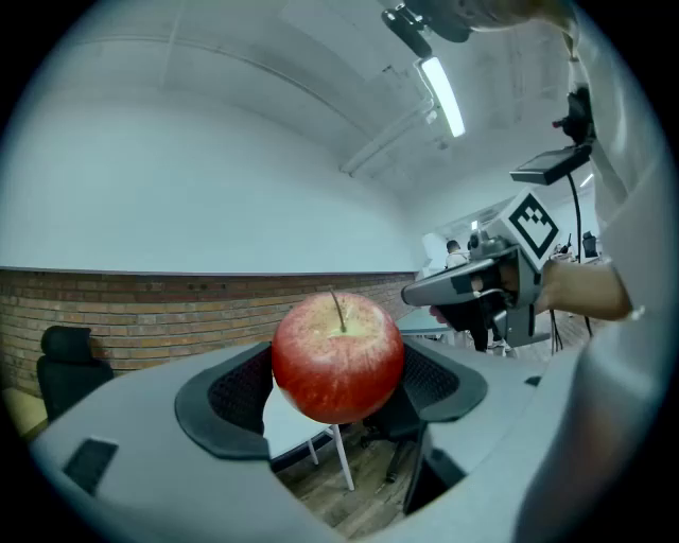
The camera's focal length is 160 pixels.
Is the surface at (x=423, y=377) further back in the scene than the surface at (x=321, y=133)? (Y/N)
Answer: N
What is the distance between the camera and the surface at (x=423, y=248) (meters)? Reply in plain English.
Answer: It's 3.09m away.
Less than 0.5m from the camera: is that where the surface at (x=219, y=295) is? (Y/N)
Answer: N
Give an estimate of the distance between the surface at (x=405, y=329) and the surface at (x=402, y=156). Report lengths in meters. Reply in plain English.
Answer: Close to 2.63m.
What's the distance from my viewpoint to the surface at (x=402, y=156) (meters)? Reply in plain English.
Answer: The depth is 2.24m.
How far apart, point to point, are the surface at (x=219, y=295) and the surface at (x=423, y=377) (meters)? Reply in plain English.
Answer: Best guess: 1.03m.
